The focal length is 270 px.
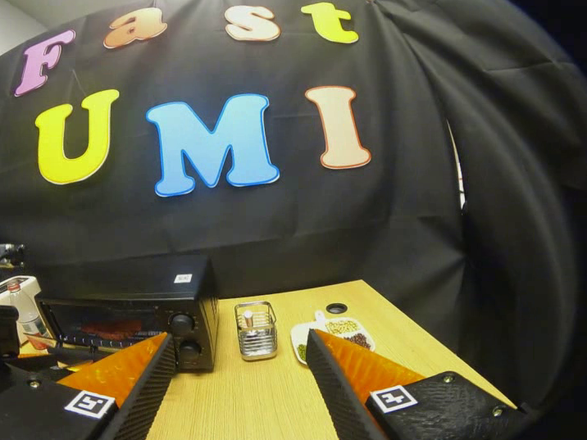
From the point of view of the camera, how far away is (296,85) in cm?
70.5

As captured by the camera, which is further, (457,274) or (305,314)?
(457,274)

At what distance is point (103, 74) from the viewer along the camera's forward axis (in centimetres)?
55.3

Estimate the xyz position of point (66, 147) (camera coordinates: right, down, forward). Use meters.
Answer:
(-0.668, -0.269, 0.553)

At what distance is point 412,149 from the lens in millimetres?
771

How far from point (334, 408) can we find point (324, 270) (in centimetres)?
68.8

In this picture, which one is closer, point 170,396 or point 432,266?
point 170,396

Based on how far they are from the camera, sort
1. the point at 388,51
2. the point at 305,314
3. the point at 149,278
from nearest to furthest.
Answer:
the point at 149,278, the point at 305,314, the point at 388,51

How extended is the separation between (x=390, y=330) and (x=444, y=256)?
0.44 metres

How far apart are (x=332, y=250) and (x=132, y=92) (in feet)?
2.63

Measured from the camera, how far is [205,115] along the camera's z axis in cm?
65.2

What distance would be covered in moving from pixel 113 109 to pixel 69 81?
0.864 feet

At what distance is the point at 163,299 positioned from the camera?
0.34 meters

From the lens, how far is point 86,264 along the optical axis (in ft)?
2.01

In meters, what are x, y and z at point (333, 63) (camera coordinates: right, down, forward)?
(0.164, -0.580, 0.728)

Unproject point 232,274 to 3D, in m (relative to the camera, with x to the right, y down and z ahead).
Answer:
(-0.168, 0.176, 0.714)

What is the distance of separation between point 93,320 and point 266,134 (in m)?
0.66

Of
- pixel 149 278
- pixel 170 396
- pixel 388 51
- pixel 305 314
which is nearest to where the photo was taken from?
pixel 170 396

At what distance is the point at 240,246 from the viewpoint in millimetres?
712

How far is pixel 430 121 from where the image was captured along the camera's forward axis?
30.22 inches

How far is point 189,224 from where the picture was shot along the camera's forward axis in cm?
67.7

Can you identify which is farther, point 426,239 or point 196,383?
point 426,239

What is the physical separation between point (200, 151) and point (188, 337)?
1.738 feet
